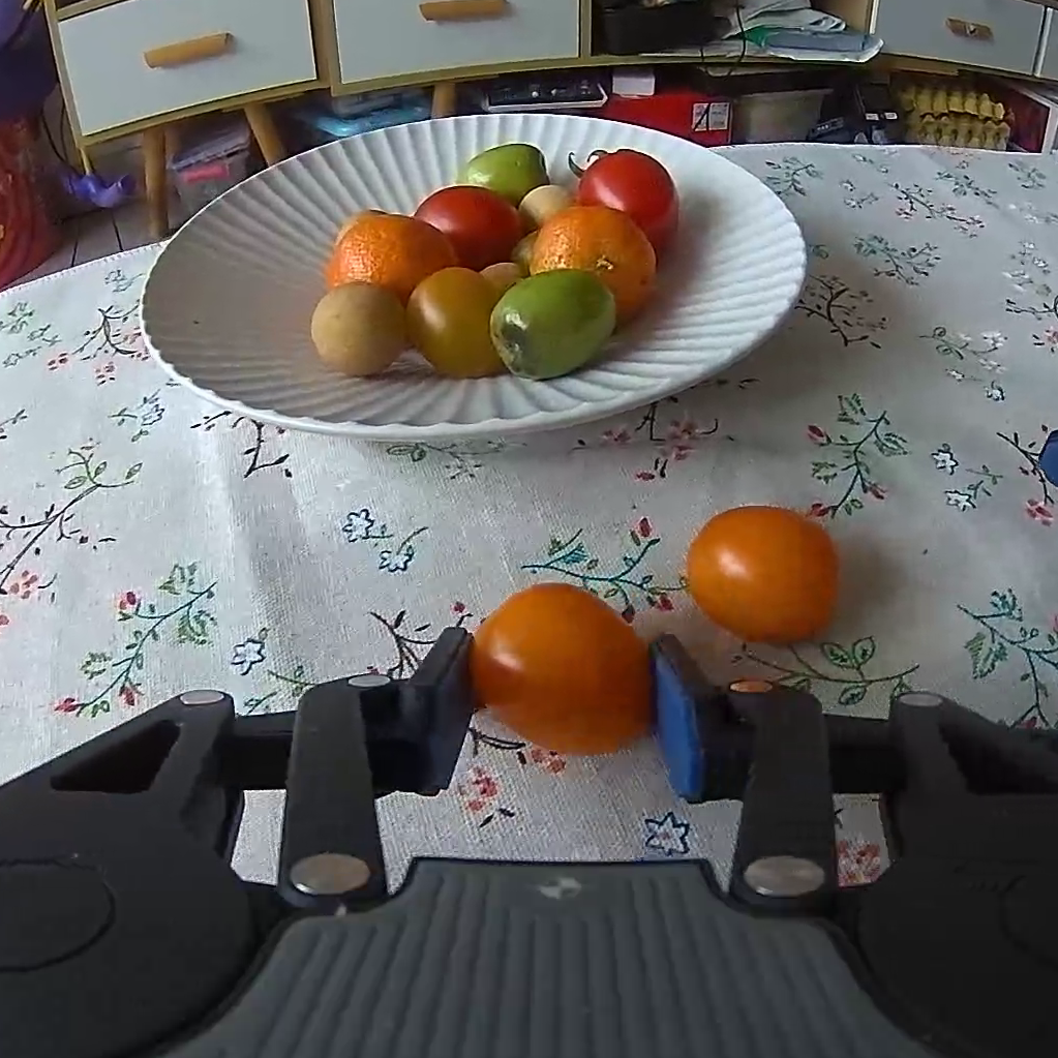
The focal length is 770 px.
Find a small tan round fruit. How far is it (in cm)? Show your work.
Position in the image: (361, 336)
Edge pixels: (310, 329), (405, 329)
Span in pixels = 405 − 310 = 95 px
Actual span ≈ 2.6 cm
Distance = focal length × actual span / span in pixels = 770 × 2.6 / 95 = 21.1 cm
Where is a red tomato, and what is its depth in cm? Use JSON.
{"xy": [631, 182], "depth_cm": 23.0}
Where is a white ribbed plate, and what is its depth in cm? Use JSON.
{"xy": [234, 290], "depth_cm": 23.0}
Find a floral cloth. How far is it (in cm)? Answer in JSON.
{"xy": [56, 542], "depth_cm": 19.0}
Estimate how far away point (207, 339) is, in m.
0.201
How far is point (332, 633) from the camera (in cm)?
17.2
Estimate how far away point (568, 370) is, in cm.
19.5
